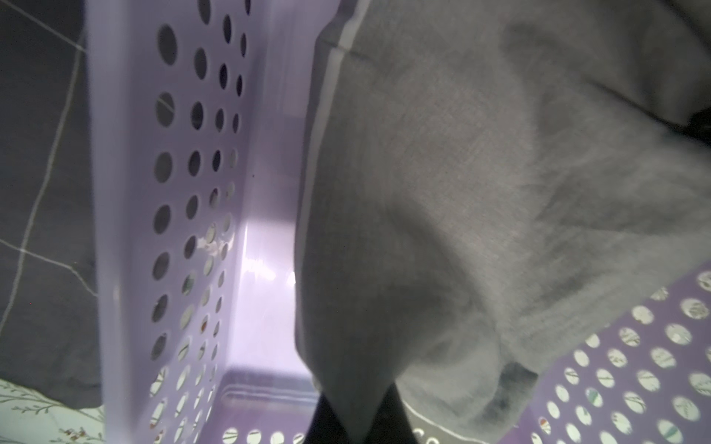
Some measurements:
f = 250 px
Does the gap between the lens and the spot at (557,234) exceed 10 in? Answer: no
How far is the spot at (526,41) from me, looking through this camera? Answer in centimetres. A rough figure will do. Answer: 9 cm
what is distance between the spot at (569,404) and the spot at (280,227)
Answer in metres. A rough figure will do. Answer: 0.22 m
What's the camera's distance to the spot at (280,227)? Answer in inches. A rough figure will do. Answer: 6 in
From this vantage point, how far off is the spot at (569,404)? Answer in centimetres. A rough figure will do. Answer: 17 cm
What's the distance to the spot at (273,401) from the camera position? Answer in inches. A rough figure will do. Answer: 7 in
